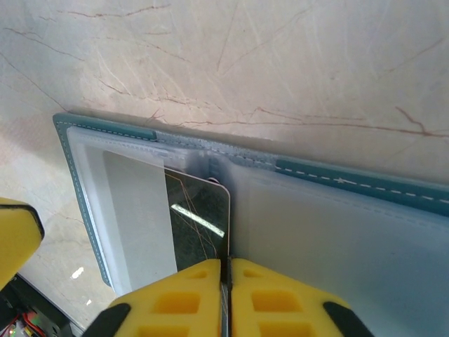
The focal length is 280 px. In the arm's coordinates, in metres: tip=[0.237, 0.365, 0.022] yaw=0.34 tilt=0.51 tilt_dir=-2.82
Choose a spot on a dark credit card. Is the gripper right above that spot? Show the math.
Dark credit card: at (200, 217)
Where the gripper would land: (240, 252)
Error right in the picture ≈ -0.010 m
Error up in the picture ≈ 0.019 m
Picture right, in the arm's axes = (cos(yaw), sin(yaw)) = (cos(0.34), sin(0.34)) = (0.943, 0.333)
Picture up, in the arm's axes = (-sin(yaw), cos(yaw)) = (-0.333, 0.943)
Move = error right × picture right + error up × picture up = -0.010 × (0.943, 0.333) + 0.019 × (-0.333, 0.943) = (-0.016, 0.015) m
Target = tip + move = (0.237, 0.365) + (-0.016, 0.015) = (0.221, 0.380) m
Distance to move = √((-0.016)² + 0.015²) = 0.022 m
Lined up (within 0.02 m)? 0.022 ≥ 0.02, so no
